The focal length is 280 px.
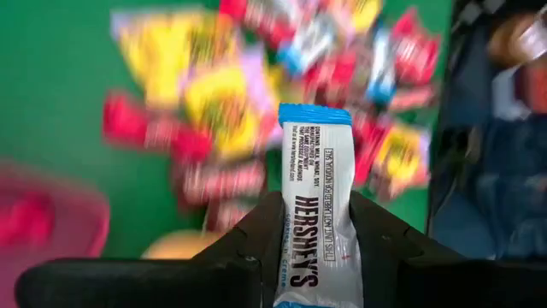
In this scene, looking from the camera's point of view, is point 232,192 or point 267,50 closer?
point 232,192

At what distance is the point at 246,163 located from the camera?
24.8 cm

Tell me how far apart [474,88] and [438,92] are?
2.667 feet

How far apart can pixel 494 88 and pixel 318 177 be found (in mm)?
1332

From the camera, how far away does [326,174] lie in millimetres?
98

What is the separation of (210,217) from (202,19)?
176 mm

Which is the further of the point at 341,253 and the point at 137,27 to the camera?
the point at 137,27

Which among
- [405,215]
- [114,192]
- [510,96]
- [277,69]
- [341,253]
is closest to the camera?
[341,253]

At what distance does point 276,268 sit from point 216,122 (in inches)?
7.04

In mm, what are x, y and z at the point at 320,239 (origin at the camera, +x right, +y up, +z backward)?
(14, -25, -86)

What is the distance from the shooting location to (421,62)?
36.4 centimetres

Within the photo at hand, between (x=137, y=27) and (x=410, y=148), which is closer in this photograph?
(x=137, y=27)

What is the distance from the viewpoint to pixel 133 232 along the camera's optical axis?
22.0 cm

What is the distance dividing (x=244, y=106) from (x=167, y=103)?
65mm

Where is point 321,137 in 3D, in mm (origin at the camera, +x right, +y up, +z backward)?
(18, 8, -107)

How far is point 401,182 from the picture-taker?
331mm

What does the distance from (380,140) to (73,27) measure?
312 millimetres

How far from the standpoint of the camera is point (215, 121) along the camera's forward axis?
0.240 metres

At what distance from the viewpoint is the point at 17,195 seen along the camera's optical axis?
0.188m

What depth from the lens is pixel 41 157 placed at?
0.197m

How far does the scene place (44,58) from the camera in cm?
20.3

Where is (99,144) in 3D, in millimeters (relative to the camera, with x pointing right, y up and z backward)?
(-138, 10, -214)

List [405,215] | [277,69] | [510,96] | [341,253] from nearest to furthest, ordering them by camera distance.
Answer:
[341,253]
[277,69]
[405,215]
[510,96]
